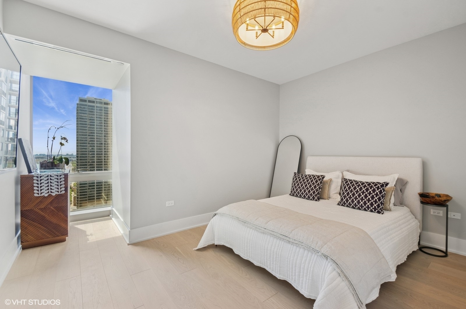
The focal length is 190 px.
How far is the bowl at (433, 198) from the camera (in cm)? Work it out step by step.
Opposite edges: (418, 195), (452, 198)
Real span ≈ 41.0 cm
Span in the image = sqrt((452 - 418)^2 + (198 - 195)^2) = 34 px
Distance = focal length * real span / span in the image = 190 * 41.0 / 34 = 229.1 cm
